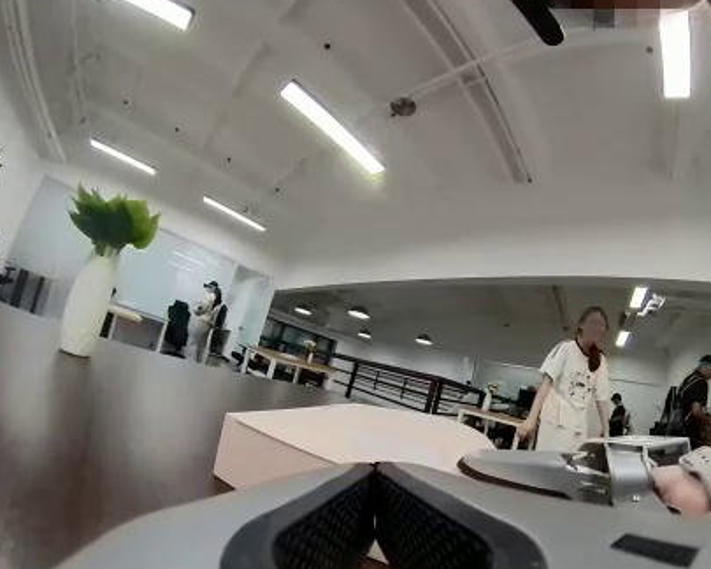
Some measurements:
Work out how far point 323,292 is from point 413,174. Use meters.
The distance is about 3.08 metres.

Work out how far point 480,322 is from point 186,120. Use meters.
The distance is about 6.73 metres.

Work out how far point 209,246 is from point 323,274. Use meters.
The distance is about 2.51 metres.

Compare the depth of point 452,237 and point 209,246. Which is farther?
My answer is point 209,246.

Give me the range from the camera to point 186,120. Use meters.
3.74 metres.

